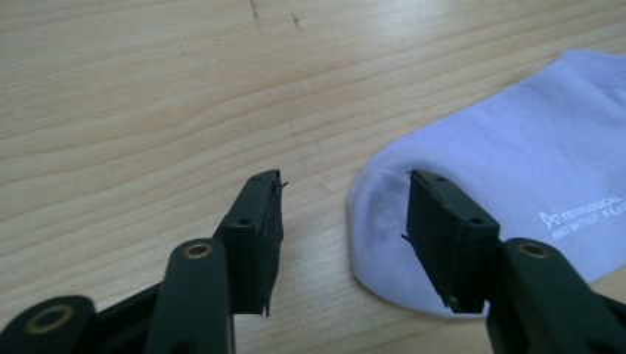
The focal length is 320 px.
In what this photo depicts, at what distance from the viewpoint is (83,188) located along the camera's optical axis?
0.135m

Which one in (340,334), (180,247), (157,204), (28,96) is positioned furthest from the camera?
(28,96)

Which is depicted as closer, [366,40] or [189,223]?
[189,223]

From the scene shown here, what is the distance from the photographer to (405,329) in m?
0.111

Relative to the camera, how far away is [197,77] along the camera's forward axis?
0.528 ft

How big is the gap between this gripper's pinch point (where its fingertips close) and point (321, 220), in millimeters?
19

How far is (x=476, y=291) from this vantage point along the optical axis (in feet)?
0.239

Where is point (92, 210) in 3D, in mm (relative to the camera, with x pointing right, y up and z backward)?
(-91, -14, -131)

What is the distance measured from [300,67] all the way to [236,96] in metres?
0.036

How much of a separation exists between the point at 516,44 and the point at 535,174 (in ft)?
0.261

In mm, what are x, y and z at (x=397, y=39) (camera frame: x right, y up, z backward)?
(45, 74, -171)

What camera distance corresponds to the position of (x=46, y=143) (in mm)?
145

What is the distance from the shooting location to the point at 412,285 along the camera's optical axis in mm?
114

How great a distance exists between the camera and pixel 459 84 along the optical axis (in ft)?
0.515

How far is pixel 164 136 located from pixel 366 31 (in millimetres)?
118

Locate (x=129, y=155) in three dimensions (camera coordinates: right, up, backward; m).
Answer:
(-0.082, 0.010, -0.142)

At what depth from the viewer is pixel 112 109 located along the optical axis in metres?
0.153

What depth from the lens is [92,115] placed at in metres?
0.151

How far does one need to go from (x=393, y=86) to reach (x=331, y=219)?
0.075 meters

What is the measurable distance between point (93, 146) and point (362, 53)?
137 millimetres

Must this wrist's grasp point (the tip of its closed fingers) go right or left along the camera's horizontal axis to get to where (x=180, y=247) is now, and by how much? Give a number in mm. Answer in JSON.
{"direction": "left", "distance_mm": 38}

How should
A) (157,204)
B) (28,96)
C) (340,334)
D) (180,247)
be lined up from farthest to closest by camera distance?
(28,96), (157,204), (340,334), (180,247)

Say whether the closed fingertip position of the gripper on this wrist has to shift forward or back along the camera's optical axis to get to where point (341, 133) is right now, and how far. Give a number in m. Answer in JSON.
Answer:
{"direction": "forward", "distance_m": 0.032}

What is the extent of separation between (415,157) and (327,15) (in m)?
0.106

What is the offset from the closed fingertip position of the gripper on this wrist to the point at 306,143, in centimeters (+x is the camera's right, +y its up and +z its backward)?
(-1.3, 2.2, -3.0)

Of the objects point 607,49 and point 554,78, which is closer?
point 554,78

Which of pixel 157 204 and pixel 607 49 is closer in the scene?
pixel 157 204
